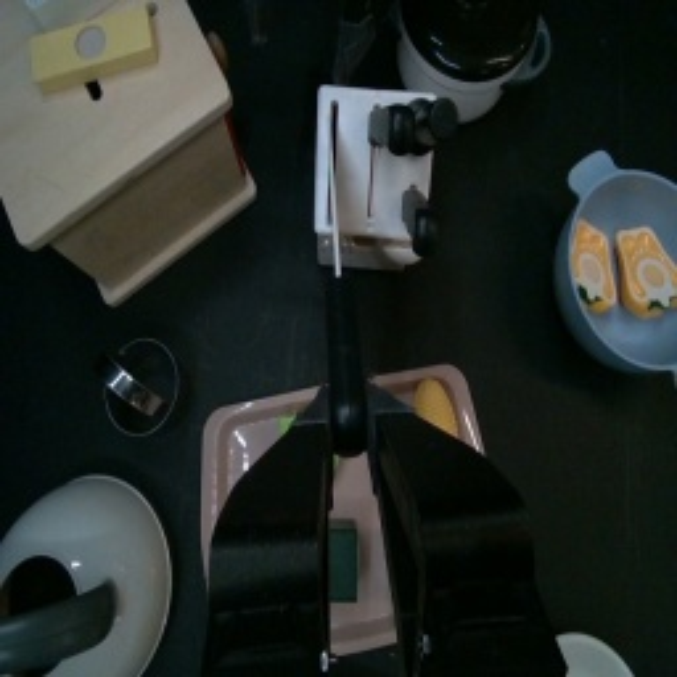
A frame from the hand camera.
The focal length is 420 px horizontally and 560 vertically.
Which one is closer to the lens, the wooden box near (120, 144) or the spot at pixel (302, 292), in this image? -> the wooden box near (120, 144)
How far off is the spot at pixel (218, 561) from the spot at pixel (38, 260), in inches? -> 14.8 inches
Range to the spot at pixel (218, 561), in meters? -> 0.070 meters
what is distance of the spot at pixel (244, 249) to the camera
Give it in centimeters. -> 35.4 centimeters
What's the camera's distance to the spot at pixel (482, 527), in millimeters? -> 72 millimeters
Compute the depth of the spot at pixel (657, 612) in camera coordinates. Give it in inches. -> 12.4 inches
